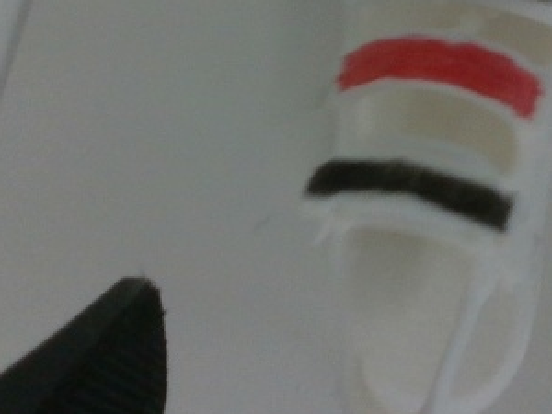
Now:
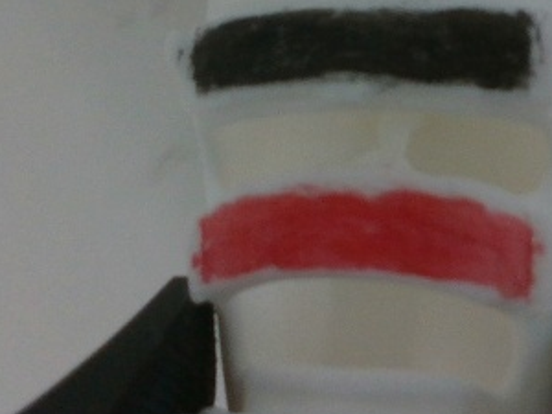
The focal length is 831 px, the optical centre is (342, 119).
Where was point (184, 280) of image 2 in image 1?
on the gripper
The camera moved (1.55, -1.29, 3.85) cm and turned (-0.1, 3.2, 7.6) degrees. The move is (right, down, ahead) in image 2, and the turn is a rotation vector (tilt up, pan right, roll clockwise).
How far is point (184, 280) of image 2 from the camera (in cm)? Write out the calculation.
In image 1: it moves with the camera, so can't triangulate
Depth by eye ≈ 11.6 cm
